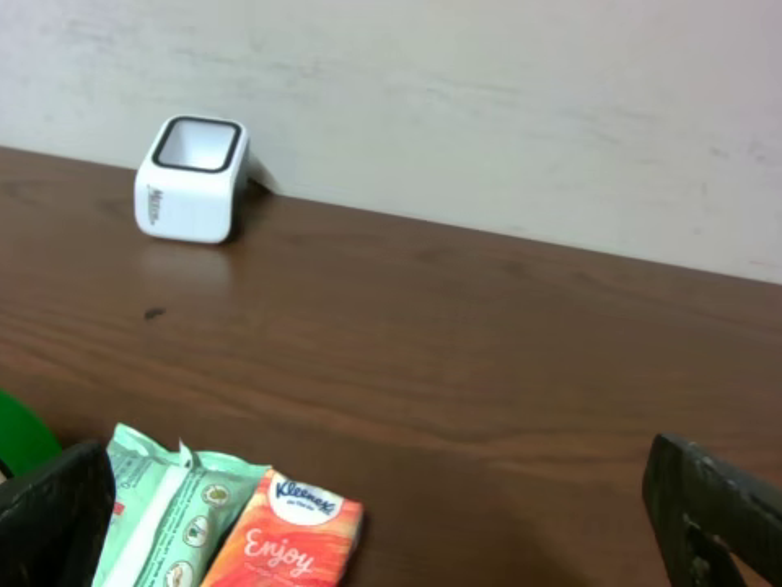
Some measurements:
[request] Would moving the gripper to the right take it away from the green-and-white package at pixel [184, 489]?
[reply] yes
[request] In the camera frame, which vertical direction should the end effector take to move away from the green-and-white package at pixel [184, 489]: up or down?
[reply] up
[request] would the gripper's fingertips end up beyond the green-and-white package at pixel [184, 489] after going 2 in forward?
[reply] no
